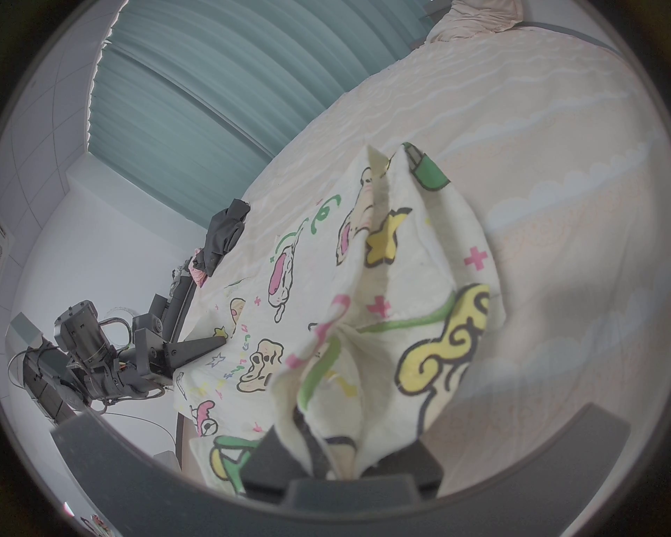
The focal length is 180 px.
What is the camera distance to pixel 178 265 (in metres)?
2.049

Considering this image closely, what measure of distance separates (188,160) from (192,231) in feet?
3.335

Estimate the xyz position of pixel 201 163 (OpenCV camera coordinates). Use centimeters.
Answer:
(-134.1, -104.7, 139.3)

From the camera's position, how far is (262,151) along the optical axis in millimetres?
1347

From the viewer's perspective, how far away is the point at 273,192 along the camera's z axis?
438mm

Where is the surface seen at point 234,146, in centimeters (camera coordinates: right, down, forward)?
(-89.5, -107.8, 128.6)

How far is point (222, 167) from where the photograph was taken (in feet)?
4.763

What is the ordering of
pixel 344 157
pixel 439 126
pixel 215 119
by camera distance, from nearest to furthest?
pixel 439 126, pixel 344 157, pixel 215 119

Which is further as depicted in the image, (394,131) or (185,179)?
(185,179)

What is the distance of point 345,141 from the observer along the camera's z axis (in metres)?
0.281

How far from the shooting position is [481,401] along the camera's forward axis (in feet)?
0.160

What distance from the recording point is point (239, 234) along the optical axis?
0.526m

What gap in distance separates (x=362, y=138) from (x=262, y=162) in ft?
5.204

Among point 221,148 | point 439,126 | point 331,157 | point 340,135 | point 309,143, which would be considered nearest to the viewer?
point 439,126

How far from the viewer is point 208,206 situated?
6.167 feet

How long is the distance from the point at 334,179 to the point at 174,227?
2.662 metres

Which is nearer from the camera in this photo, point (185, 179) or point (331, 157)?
point (331, 157)

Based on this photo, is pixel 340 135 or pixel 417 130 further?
pixel 340 135

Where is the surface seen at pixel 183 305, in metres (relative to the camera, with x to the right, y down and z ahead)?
(-1.829, 0.444, 1.747)

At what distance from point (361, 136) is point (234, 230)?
0.467 meters

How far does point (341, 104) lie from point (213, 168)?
1.552 meters

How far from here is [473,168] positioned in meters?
0.096

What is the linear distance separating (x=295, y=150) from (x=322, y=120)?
20.8 centimetres
